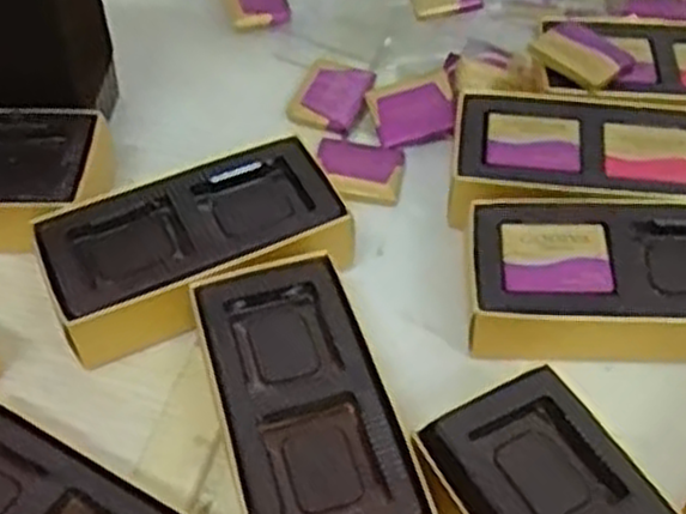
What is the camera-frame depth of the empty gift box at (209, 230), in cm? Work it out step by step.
Edge pixels: (52, 303), (339, 193)
Real size parallel to the image plane ≈ 12.3 cm
Size in the image = sqrt((339 - 52)^2 + (303 - 193)^2) = 307 px
Focal length ≈ 920 px
Depth = focal length * real size / size in the image = 920 * 12.3 / 307 = 36.9 cm
